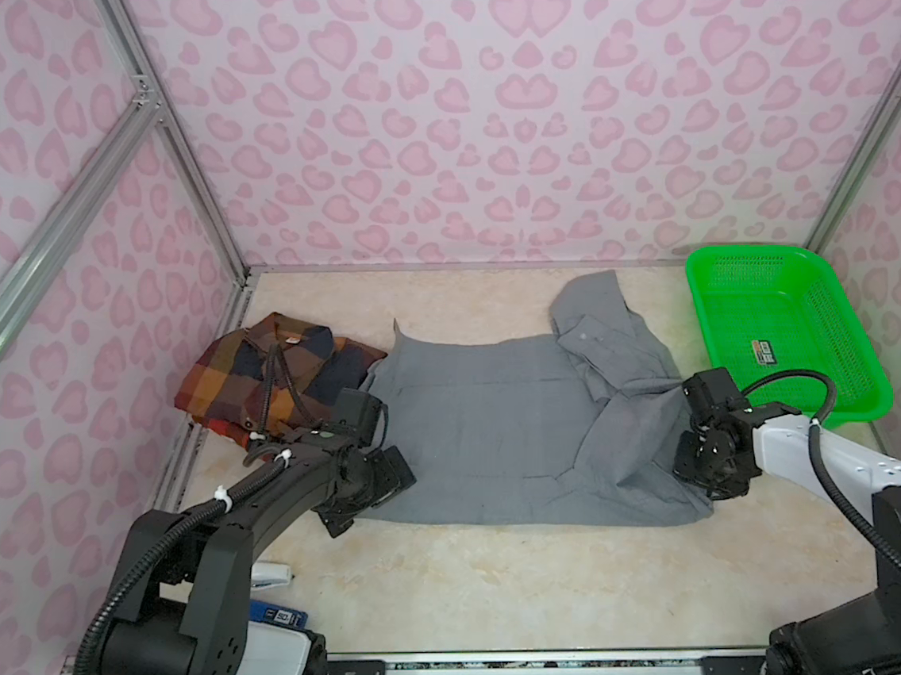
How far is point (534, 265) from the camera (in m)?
1.244
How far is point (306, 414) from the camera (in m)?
0.846
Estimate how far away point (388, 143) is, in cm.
105.1
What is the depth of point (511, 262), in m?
1.259
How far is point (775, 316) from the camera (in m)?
1.152
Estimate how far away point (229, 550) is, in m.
0.441
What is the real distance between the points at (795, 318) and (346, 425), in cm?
87.6
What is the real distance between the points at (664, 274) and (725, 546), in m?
0.551
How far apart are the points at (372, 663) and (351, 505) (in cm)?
19.8
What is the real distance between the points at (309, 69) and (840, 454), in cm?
89.4
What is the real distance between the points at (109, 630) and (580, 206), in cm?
95.9
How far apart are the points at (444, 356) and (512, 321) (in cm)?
15.3
